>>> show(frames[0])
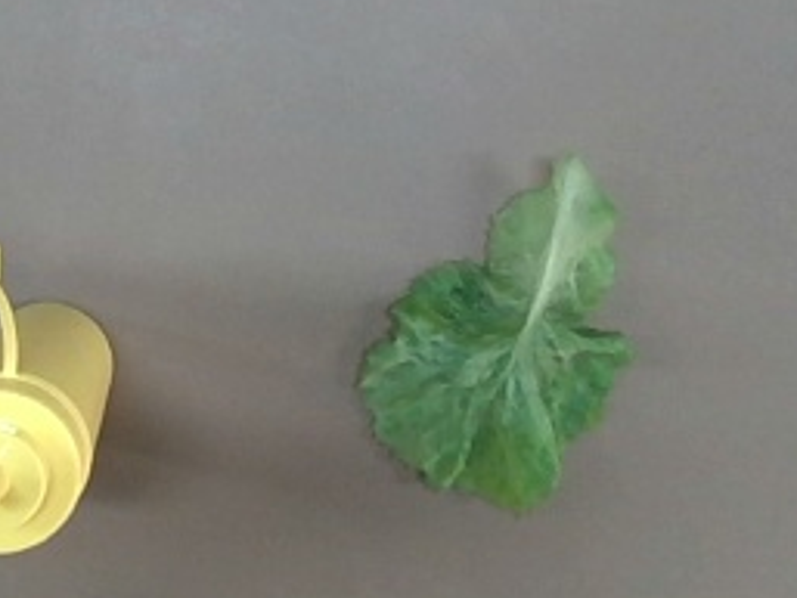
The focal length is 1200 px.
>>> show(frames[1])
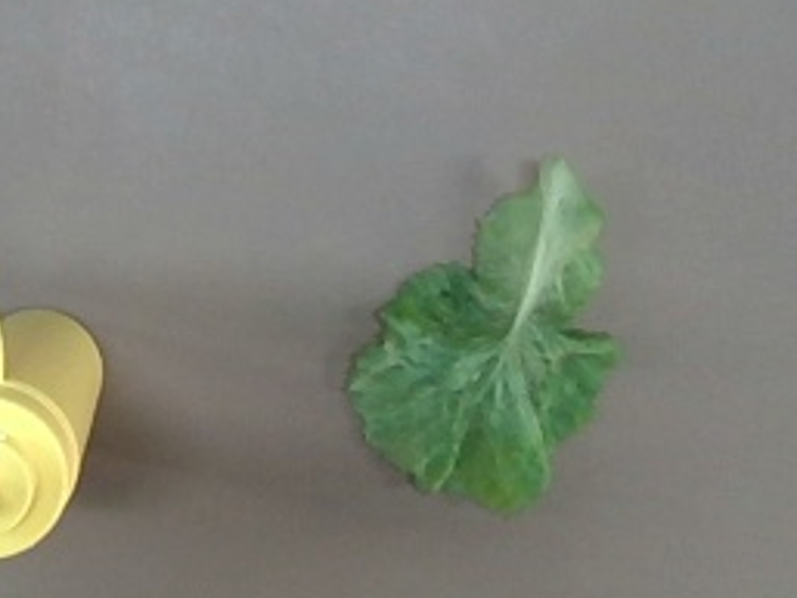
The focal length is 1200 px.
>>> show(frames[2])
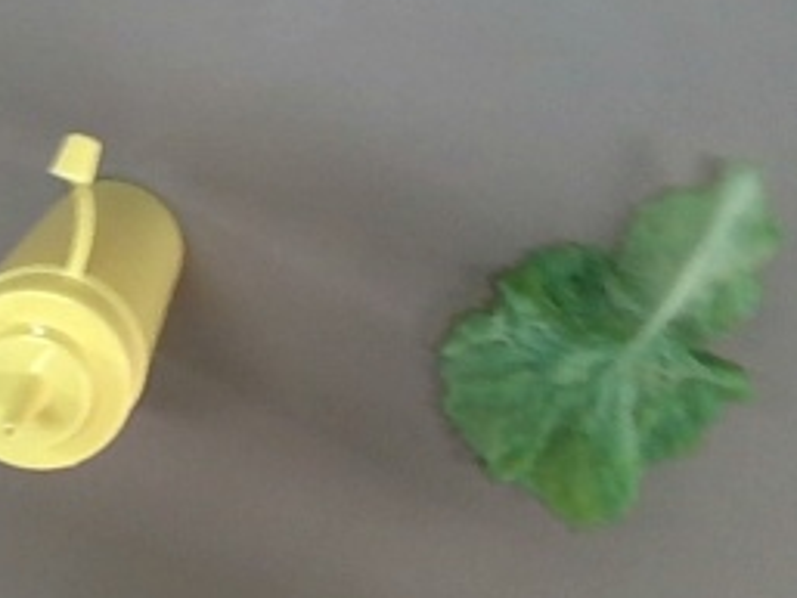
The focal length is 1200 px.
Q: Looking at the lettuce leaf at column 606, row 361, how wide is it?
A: Around 107 millimetres
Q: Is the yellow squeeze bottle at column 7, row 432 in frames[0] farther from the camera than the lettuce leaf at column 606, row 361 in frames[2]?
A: No
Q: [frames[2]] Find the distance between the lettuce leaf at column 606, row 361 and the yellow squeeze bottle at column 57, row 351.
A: Around 259 millimetres
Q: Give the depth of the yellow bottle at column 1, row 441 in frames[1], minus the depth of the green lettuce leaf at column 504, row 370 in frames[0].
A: -154 millimetres
